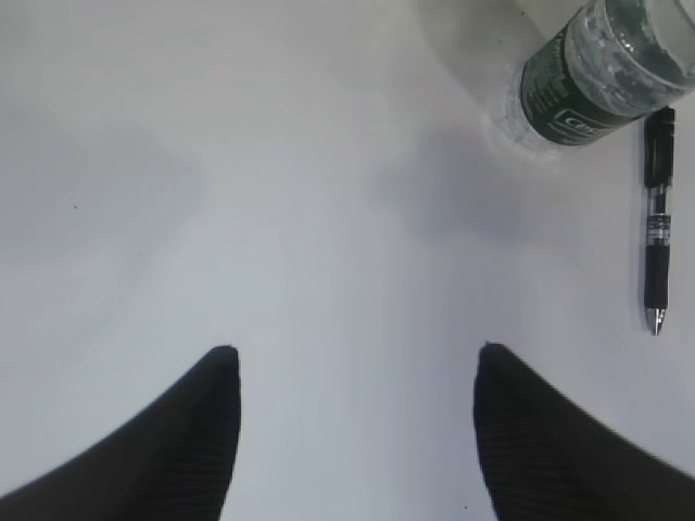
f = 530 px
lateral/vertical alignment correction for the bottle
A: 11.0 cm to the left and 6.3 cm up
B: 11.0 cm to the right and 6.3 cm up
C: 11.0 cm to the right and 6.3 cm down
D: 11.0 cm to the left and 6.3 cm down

B

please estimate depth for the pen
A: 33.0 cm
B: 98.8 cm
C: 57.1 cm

A

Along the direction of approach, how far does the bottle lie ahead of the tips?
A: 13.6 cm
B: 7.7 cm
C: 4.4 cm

A

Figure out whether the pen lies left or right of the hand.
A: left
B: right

B

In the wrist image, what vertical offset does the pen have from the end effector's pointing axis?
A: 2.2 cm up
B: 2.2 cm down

A

